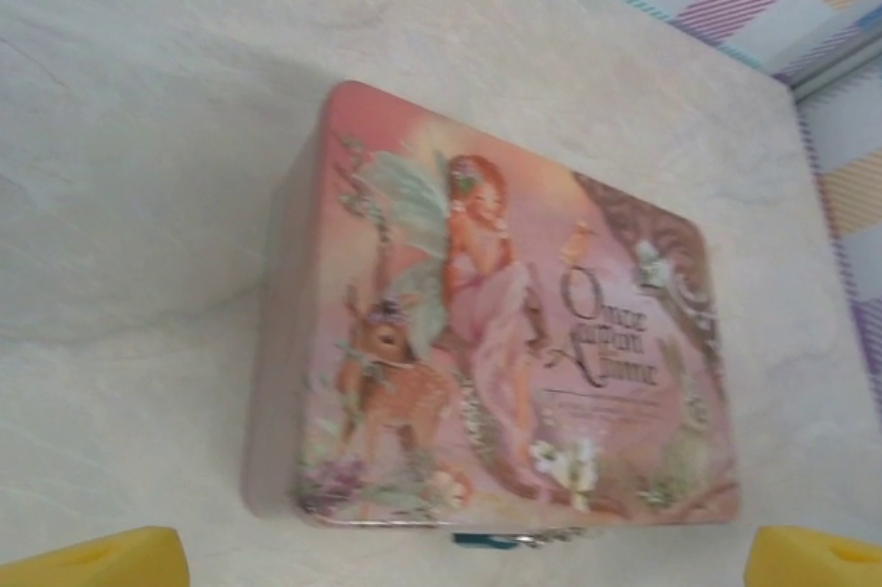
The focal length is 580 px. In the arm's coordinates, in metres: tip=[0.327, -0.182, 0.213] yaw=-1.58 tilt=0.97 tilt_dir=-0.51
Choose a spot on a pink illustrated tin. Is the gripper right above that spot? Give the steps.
Pink illustrated tin: at (490, 351)
Spot straight below the gripper: (205, 555)
Gap right in the picture: about 0.083 m
Gap up in the picture: about 0.081 m
Picture right, in the arm's axes = (cos(yaw), sin(yaw)) = (cos(-1.58), sin(-1.58)) = (-0.009, -1.000)
Picture up, in the arm's axes = (-sin(yaw), cos(yaw)) = (1.000, -0.009)
Move = gap right * picture right + gap up * picture up = 0.083 * (-0.009, -1.000) + 0.081 * (1.000, -0.009) = (0.080, -0.084) m
Goal = tip + move = (0.327, -0.182) + (0.080, -0.084) = (0.407, -0.266) m
Distance to move = sqrt(0.080^2 + (-0.084)^2) = 0.116 m
Lined up (within 0.02 m)? 0.116 >= 0.02, so no
